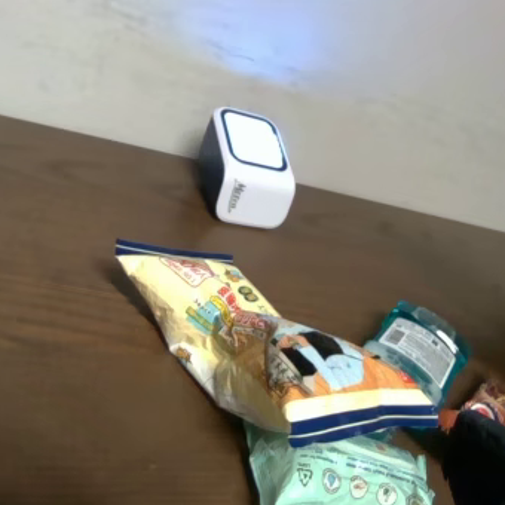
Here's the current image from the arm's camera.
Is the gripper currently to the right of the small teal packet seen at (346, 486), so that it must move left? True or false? false
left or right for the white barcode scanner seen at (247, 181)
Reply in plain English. To line up with the white barcode scanner seen at (247, 181), the gripper must shift right.
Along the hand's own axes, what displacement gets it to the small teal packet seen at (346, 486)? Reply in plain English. The hand-frame displacement from the fingertips to the small teal packet seen at (346, 486) is 0.075 meters right, 0.150 meters down and 0.112 meters forward.
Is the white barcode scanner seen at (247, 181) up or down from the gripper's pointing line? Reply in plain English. For pointing at the white barcode scanner seen at (247, 181), the required vertical shift in the gripper's frame is down.
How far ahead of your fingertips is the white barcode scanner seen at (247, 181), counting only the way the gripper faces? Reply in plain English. Depth-wise, along the approach, the white barcode scanner seen at (247, 181) lies in front of the fingers by 0.407 meters.
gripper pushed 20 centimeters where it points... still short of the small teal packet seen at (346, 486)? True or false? false
